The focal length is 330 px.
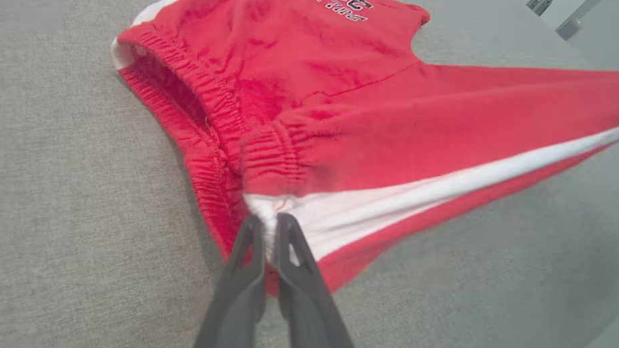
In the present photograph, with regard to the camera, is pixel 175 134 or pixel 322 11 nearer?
pixel 175 134

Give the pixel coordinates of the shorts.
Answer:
(318,98)

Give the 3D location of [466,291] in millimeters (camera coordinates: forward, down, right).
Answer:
(223, 79, 105)

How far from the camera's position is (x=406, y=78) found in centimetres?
28.9

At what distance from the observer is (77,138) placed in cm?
16.9

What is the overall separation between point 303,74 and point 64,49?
155mm

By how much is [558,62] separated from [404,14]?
29.1 cm

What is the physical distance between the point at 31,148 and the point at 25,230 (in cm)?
4.6

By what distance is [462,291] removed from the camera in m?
0.222

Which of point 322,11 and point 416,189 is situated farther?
point 322,11

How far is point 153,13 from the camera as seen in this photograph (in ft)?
0.669

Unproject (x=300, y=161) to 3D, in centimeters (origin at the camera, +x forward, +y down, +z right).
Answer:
(11.5, -0.4, -0.3)

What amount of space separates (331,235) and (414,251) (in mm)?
119

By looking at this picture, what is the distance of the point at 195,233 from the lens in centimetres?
16.9

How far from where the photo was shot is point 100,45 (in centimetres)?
21.0

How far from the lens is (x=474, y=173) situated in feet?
0.493

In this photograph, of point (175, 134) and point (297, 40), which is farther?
point (297, 40)

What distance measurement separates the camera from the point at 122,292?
5.62 inches
